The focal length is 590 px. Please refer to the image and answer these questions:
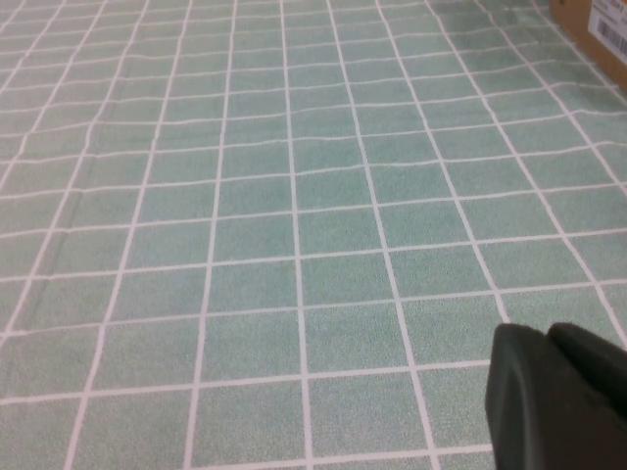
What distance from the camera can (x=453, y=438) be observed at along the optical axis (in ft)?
0.808

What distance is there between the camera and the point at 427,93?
469mm

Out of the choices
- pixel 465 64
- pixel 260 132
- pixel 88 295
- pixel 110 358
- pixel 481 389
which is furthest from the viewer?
pixel 465 64

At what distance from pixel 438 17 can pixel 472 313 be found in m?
0.386

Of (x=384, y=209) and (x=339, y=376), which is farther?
(x=384, y=209)

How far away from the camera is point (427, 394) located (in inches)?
10.35

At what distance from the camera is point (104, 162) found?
424 millimetres

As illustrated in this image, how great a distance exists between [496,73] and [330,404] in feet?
1.107

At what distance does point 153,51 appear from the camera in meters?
0.567

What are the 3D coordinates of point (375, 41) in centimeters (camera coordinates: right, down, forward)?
(6.1, -18.6, 54.9)

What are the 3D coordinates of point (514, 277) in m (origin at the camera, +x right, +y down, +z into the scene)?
(0.108, 0.018, 0.313)

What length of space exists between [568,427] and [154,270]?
0.302 m

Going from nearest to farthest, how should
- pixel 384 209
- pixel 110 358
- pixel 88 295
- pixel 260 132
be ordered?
pixel 110 358, pixel 88 295, pixel 384 209, pixel 260 132

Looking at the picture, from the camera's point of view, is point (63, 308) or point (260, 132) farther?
point (260, 132)

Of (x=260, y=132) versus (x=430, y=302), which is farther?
(x=260, y=132)

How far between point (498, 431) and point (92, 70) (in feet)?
1.732

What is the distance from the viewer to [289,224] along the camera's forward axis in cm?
35.8

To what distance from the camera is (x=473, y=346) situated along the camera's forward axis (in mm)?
281

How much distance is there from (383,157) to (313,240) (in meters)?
0.096

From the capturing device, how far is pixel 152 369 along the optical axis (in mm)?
284

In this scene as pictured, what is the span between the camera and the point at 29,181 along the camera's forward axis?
1.351 ft

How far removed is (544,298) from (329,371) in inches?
4.58

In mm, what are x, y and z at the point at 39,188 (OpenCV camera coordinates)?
(-183, -37, 405)
